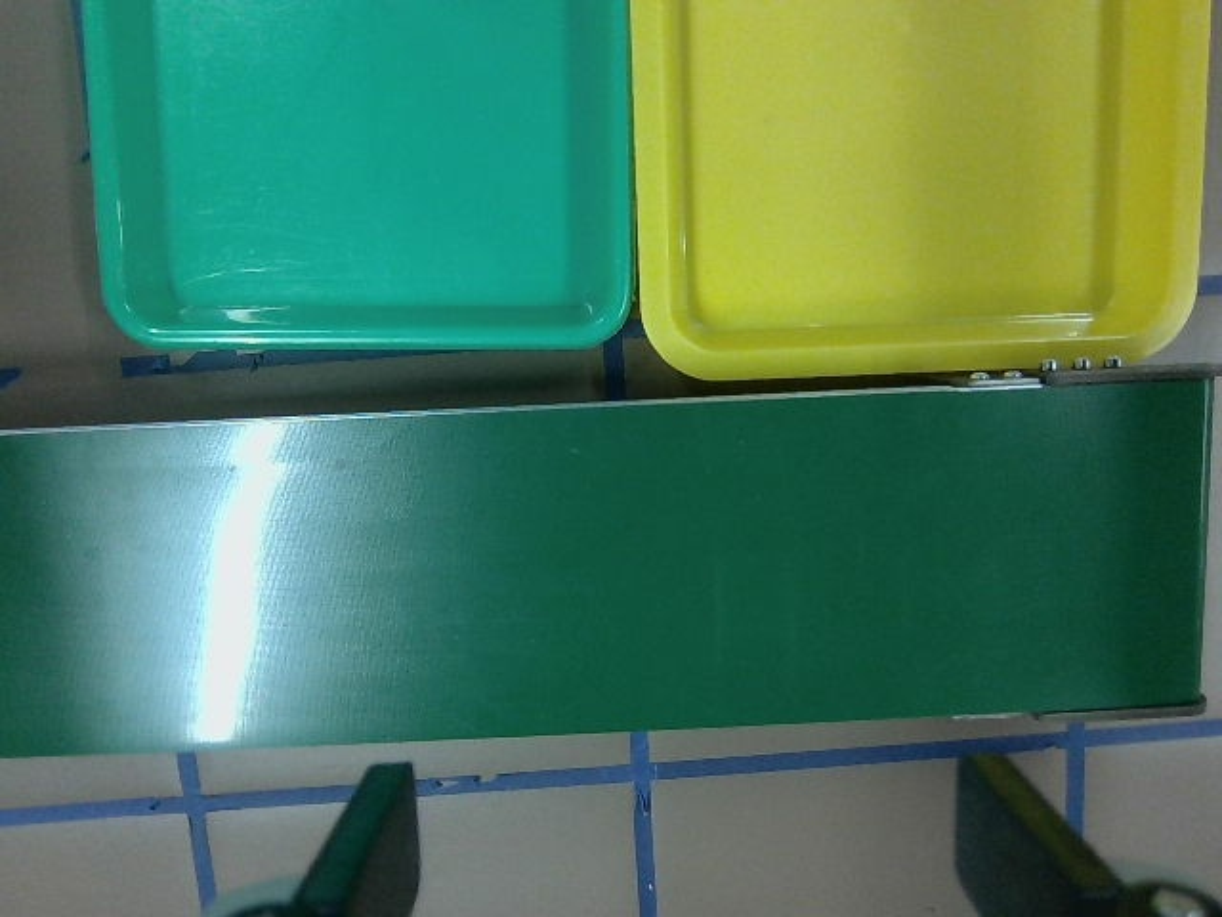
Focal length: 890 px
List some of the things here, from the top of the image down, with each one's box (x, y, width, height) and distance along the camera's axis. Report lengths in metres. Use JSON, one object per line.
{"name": "yellow plastic tray", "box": [632, 0, 577, 378], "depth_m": 0.437}
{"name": "green plastic tray", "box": [84, 0, 550, 348], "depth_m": 0.435}

